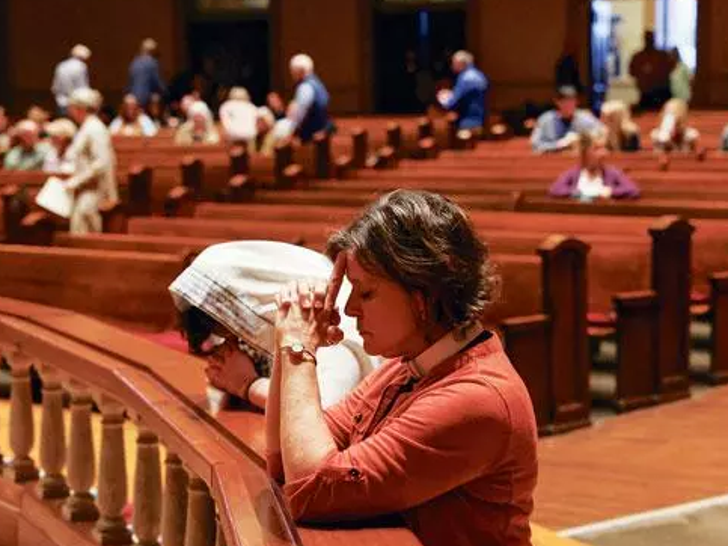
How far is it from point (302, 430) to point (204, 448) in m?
0.46

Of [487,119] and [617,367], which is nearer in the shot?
[617,367]

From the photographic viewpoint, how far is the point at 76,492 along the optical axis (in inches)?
149

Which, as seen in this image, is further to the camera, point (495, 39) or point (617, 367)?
point (495, 39)

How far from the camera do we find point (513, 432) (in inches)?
80.7

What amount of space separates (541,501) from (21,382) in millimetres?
1785

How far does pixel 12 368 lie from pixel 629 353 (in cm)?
301

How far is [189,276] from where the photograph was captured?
9.07ft

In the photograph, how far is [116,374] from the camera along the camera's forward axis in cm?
326

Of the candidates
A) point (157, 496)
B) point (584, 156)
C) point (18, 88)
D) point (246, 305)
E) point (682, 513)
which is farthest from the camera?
point (18, 88)

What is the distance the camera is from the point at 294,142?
1206 cm

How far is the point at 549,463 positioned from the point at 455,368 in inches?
131

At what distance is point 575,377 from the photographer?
5.97m

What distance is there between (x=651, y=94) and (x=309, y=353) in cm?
1517

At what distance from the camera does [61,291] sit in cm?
676

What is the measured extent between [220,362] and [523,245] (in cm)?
384

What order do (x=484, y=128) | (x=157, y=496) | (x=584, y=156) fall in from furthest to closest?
(x=484, y=128) → (x=584, y=156) → (x=157, y=496)

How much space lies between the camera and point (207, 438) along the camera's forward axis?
2.67 metres

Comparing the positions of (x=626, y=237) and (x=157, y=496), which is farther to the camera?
(x=626, y=237)

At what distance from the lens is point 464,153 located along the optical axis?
12133 mm

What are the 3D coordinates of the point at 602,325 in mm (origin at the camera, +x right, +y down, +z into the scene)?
(1042, 227, 6340)

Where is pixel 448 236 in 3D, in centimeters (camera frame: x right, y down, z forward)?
(12, -5, 209)

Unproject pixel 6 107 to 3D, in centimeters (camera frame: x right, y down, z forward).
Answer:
(-536, -248, 2174)
